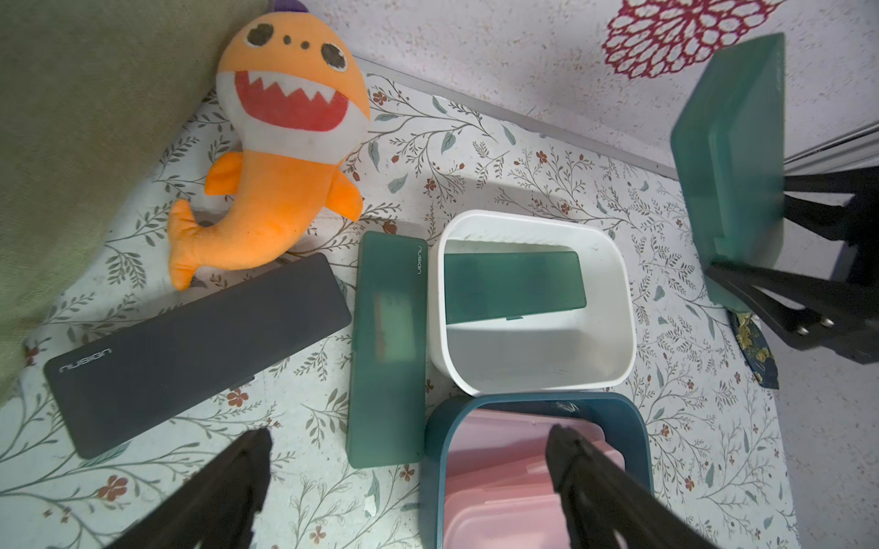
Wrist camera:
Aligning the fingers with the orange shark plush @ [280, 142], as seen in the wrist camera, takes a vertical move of 66 mm up.
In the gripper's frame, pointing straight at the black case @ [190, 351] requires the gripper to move down.
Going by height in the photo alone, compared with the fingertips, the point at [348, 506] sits lower.
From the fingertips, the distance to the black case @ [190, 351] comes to 216 mm.
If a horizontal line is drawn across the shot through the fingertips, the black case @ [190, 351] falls above it.
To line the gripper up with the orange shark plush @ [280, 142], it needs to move 100 mm left.
